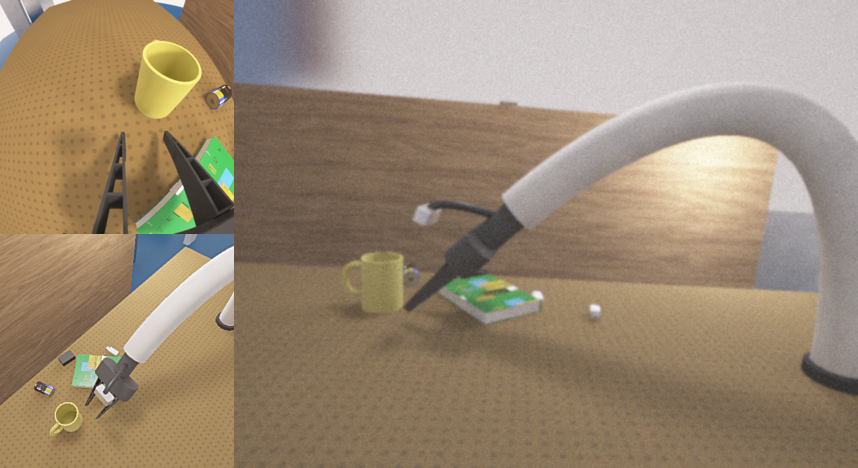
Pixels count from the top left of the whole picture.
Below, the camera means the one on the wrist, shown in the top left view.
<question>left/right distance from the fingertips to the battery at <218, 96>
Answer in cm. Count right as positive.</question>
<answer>14</answer>
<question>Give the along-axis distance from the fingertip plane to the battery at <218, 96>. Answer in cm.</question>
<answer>3</answer>
